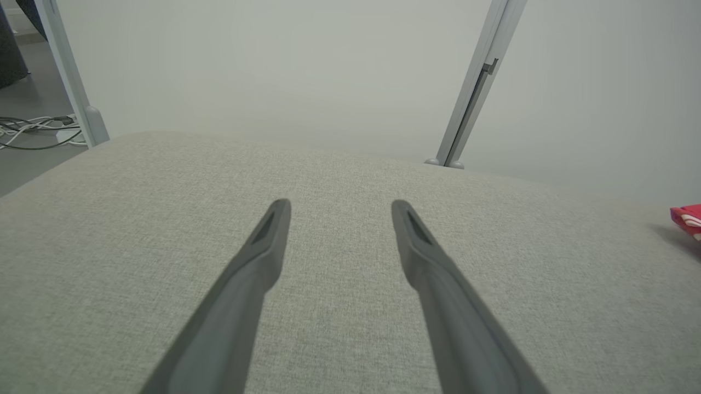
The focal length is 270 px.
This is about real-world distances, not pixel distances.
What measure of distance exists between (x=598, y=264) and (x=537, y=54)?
0.504m

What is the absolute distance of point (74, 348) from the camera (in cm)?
15.4

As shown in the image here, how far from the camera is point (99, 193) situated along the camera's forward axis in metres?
0.274

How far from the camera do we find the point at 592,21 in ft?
1.723

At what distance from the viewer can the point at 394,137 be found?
0.705 metres

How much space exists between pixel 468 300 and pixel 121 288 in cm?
23.7

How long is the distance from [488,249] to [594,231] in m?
0.172

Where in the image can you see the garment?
(687, 217)

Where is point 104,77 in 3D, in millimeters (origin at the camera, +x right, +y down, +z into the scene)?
(-653, -296, 688)

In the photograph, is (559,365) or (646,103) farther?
(646,103)

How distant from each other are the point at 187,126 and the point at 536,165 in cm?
96.6

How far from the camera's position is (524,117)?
0.652m

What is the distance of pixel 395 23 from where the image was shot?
1.839ft

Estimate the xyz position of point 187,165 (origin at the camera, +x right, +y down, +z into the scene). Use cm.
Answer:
(-20.4, -2.8, 33.5)

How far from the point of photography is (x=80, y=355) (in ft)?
0.499

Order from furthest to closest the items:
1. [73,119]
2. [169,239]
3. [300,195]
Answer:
[73,119] → [300,195] → [169,239]

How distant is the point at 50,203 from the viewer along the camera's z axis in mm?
257

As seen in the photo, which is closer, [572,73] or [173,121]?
[572,73]
